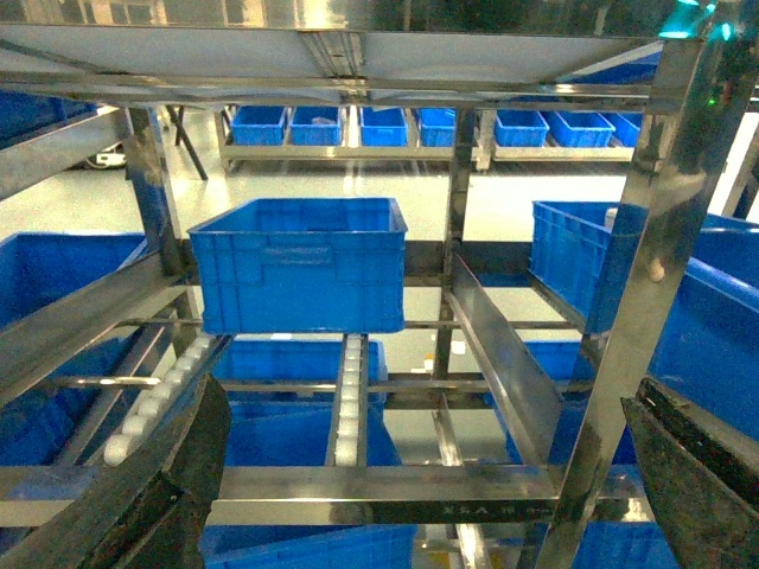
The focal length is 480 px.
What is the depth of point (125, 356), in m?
1.034
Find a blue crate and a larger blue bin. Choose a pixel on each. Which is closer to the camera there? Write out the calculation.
Blue crate: pixel (288, 266), depth ≈ 70.3 cm
Larger blue bin: pixel (267, 362), depth ≈ 128.4 cm
Compare the depths: 70.3 < 128.4
Closer: blue crate
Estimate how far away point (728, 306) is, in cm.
47.8
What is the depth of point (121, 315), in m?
0.873
